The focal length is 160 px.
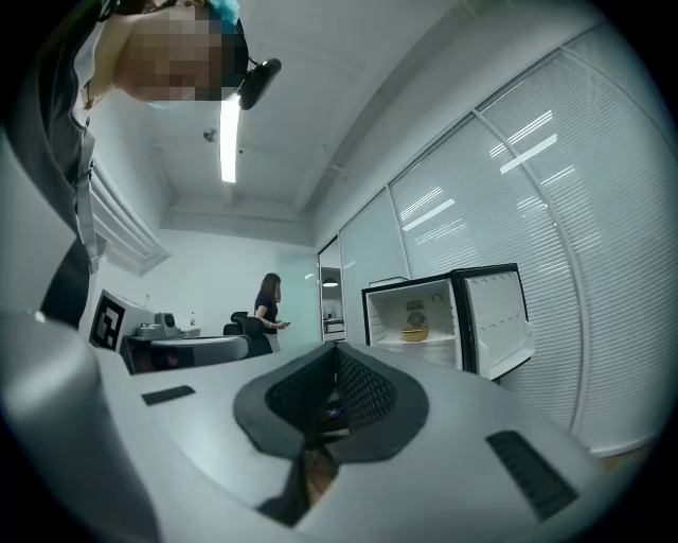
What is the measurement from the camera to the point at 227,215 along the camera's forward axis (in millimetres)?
2542

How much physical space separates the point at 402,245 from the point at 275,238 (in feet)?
7.796

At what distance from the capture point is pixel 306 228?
331.5 cm

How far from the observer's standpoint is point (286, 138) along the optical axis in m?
1.851

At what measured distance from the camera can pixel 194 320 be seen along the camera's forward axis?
1.850 meters

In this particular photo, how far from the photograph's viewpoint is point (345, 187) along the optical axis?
2.300 metres

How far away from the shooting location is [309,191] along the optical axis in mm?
2725

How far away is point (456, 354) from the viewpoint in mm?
525

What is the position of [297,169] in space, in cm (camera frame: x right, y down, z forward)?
(-71.2, -166.7, 240.7)

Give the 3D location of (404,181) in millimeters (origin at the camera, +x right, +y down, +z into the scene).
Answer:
(634, -843, 1397)

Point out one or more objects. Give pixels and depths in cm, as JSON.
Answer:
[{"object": "container", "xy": [415, 334], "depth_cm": 62.6}]

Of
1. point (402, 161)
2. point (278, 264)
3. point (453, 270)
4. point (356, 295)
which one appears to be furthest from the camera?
point (278, 264)

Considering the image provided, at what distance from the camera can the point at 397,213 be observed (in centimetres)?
146.4

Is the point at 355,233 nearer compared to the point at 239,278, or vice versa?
the point at 355,233

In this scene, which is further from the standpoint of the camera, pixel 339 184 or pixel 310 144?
pixel 339 184

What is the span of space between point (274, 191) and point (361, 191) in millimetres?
1791

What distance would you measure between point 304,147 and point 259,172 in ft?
2.911

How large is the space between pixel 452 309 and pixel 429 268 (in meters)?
0.663
